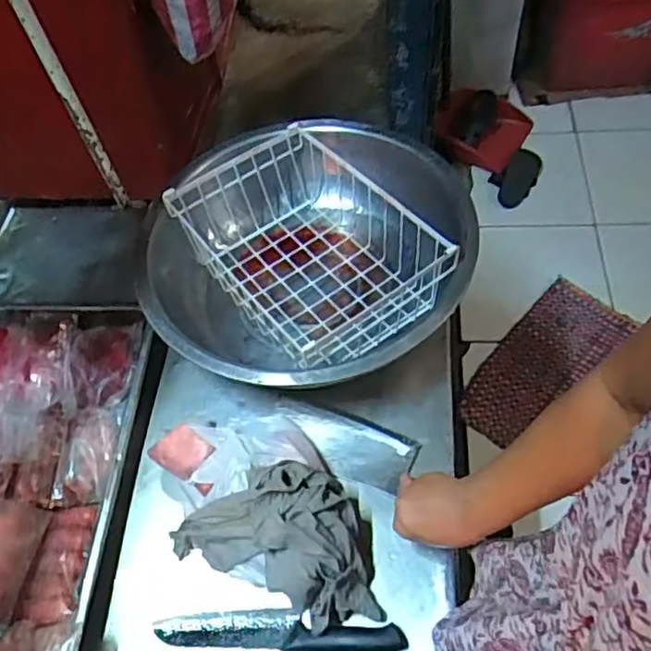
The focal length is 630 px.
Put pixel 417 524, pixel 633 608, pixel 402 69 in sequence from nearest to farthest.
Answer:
pixel 633 608 < pixel 417 524 < pixel 402 69

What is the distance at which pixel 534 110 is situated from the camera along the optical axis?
2.033 m

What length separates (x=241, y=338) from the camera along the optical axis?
900 mm

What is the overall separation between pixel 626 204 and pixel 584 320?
17.19 inches

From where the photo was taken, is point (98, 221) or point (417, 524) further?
point (98, 221)

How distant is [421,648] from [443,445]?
0.233 meters

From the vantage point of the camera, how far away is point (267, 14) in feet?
7.511

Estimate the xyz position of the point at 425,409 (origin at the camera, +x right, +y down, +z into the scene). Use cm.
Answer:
(13.0, 10.9, 82.3)

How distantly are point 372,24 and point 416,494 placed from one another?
187.2cm

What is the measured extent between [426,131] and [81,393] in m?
1.241

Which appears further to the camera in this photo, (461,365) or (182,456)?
(461,365)

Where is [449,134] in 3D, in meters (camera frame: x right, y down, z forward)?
(0.369, -0.566, 1.879)

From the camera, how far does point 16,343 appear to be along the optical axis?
0.904 metres

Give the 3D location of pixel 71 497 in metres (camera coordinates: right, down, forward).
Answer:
(-0.311, 0.211, 0.777)

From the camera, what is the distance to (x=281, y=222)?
99.9 centimetres

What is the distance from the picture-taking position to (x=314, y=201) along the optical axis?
1010 millimetres

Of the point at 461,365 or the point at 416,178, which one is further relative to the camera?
the point at 461,365

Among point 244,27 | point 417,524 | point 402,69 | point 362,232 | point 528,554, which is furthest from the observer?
point 244,27

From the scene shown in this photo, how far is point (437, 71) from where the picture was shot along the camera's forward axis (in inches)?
62.71

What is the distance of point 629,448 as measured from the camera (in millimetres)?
341

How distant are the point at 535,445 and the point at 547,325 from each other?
110.2cm

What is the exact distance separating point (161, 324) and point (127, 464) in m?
0.182

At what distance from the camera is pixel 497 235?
1767 mm
